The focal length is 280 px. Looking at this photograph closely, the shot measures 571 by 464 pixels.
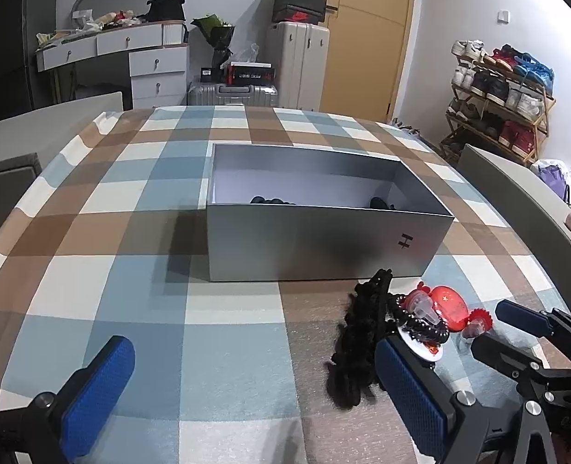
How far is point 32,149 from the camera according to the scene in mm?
255

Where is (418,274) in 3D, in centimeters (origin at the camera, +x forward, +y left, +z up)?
(22.6, -11.7, -3.4)

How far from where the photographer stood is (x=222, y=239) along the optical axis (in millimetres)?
170

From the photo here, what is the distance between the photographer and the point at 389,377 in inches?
3.65

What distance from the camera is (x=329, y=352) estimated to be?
161mm

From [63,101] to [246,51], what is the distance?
1309mm

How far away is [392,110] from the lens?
231.7 centimetres

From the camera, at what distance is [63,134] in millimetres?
303

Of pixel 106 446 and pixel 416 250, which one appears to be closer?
pixel 106 446

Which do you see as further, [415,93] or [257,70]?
[415,93]

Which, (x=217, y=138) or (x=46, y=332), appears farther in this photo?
(x=217, y=138)

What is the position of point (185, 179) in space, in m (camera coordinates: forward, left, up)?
(0.300, 0.110, 0.060)

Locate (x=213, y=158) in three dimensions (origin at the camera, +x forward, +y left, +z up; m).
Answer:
(0.209, 0.054, 0.057)

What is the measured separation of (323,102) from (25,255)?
7.766ft

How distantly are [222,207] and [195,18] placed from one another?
200.6 cm

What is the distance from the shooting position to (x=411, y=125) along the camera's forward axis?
2.22 m

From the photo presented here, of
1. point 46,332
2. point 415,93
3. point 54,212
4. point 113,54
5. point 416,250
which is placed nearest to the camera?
point 46,332

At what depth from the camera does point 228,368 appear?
5.66 inches

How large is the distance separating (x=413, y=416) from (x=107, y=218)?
0.896ft

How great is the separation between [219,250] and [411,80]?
2662mm

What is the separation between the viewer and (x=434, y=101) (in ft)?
6.19

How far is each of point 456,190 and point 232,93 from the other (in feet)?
4.09

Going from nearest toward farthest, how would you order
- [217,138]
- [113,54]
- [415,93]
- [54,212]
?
[54,212] → [217,138] → [113,54] → [415,93]
